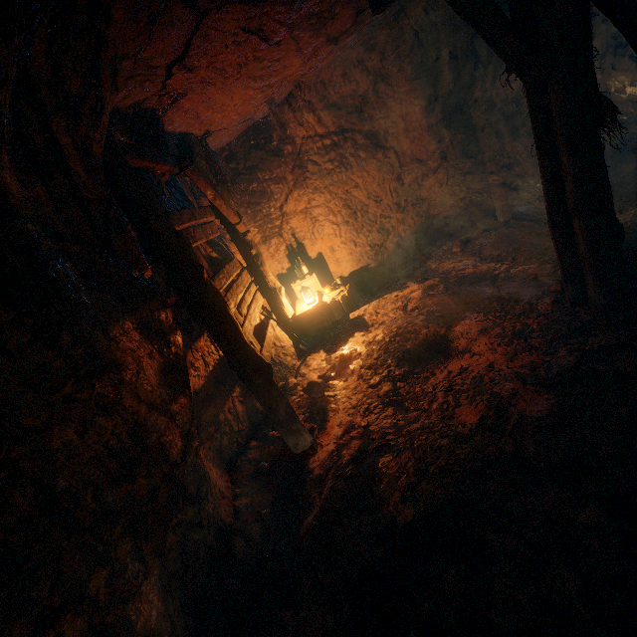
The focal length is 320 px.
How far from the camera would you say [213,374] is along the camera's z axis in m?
4.68

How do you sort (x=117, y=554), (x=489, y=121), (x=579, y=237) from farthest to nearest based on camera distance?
1. (x=489, y=121)
2. (x=579, y=237)
3. (x=117, y=554)

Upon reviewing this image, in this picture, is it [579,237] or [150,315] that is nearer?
[150,315]

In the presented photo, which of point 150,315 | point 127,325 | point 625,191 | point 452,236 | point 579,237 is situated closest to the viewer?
point 127,325

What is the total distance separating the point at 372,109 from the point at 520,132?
3438 millimetres

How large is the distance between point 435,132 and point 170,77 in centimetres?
592

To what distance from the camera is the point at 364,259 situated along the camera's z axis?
8.15m

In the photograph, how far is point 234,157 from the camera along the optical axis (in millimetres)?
7520

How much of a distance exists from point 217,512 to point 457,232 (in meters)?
8.37

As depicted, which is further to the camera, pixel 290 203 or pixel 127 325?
pixel 290 203

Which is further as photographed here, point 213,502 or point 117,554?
point 213,502

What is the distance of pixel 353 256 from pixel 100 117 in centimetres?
612

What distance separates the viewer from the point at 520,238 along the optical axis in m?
6.47

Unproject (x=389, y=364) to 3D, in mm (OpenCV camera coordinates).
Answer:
(1091, 710, 4883)

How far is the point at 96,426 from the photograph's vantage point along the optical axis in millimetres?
2369

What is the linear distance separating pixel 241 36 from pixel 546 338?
4.96 m

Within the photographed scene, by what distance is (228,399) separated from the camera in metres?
4.73

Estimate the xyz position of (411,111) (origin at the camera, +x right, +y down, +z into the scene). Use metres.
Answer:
(2.05, -4.55, 7.02)

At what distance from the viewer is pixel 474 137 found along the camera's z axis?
24.8ft

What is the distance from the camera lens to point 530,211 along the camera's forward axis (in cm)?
754

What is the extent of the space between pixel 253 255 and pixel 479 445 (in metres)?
5.29

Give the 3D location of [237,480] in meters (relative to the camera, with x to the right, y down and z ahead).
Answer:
(-1.09, 2.17, 4.27)

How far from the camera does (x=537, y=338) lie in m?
3.96
